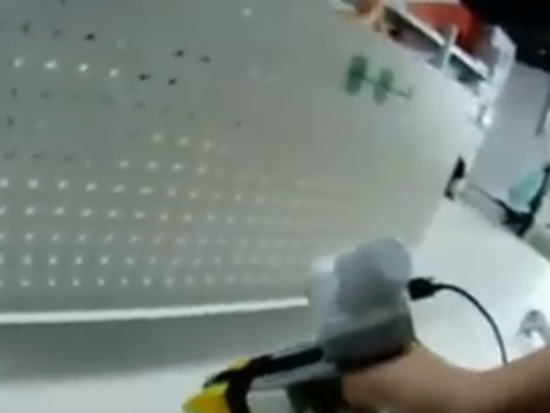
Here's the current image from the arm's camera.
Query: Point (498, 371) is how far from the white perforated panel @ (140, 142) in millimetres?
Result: About 326 millimeters
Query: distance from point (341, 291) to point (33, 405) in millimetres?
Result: About 261 millimeters
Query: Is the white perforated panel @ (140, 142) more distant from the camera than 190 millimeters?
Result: Yes
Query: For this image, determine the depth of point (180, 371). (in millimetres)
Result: About 391 millimeters
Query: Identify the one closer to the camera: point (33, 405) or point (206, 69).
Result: Point (33, 405)
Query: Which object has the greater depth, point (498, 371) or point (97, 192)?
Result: Point (97, 192)
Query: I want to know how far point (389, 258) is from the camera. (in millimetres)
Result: About 256 millimeters
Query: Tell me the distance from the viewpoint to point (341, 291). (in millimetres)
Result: About 259 millimeters
